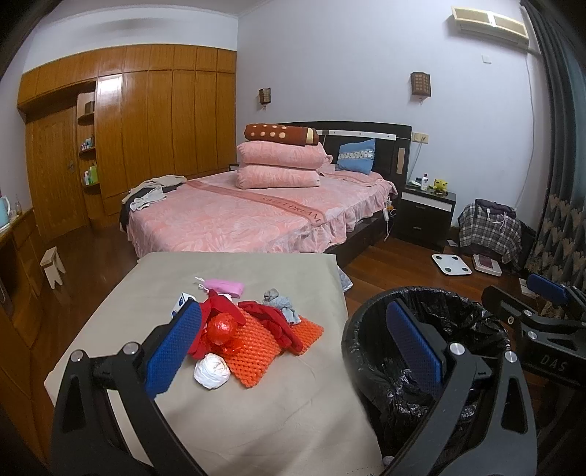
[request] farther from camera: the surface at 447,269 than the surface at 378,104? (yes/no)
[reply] No.
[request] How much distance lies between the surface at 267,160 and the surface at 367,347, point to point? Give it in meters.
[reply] 1.39 metres.
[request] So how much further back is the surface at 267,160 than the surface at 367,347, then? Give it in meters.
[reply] 1.10 metres.
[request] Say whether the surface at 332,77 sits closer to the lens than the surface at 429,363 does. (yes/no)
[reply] No.
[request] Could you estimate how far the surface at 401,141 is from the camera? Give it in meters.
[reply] 1.87 metres.
